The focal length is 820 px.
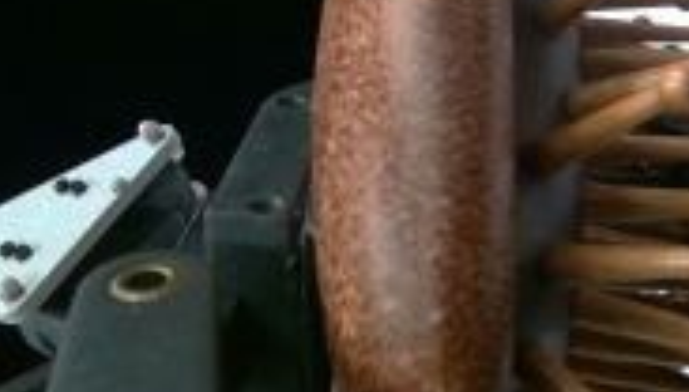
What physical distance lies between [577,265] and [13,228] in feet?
0.61

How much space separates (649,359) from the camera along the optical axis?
81mm

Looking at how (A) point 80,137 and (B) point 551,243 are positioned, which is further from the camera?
(A) point 80,137

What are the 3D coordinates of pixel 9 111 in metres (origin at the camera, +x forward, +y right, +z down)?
(1.182, -0.460, -0.121)

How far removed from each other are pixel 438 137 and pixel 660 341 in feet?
0.11

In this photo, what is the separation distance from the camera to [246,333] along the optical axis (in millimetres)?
80

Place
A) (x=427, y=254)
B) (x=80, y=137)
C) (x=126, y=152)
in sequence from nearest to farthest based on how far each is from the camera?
(x=427, y=254)
(x=126, y=152)
(x=80, y=137)

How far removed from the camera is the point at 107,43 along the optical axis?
3.980ft

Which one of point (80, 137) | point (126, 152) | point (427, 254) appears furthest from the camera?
point (80, 137)

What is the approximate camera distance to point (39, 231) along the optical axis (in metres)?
0.22

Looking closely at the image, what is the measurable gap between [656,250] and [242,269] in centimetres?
3.8

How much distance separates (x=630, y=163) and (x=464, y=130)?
33 millimetres

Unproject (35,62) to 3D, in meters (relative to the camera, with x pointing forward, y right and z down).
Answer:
(1.181, -0.428, -0.190)

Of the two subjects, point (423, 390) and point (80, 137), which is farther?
point (80, 137)

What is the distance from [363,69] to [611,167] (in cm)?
3.7

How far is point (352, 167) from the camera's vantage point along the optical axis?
0.211ft

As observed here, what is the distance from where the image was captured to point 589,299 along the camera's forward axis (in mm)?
81

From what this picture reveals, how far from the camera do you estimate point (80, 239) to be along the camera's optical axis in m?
0.22

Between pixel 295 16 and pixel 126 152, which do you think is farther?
pixel 295 16

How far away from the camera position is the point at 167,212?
0.23 metres

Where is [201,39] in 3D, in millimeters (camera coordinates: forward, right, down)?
(1267, -217, -242)

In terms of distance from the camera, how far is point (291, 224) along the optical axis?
0.08 metres
